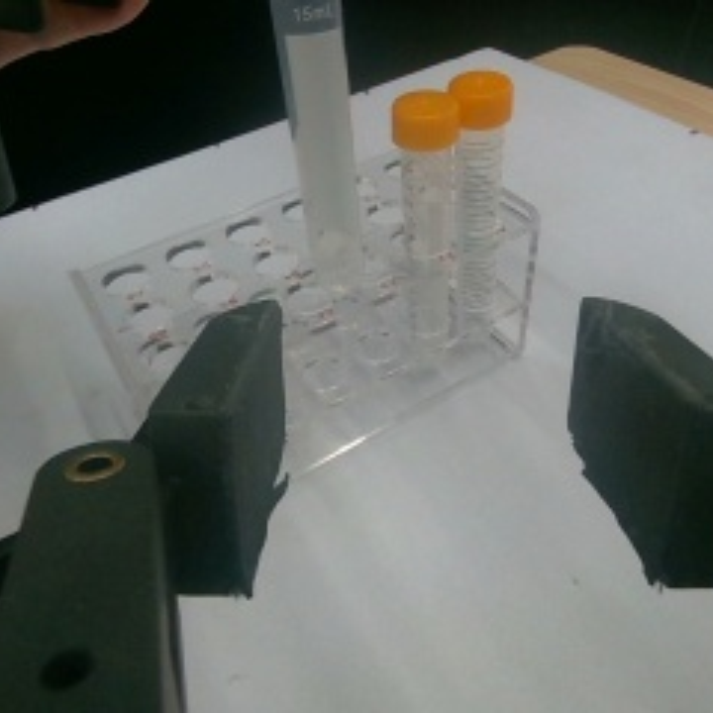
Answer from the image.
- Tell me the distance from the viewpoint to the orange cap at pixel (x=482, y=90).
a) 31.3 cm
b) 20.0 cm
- b)
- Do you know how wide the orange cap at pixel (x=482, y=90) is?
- 1.7 cm
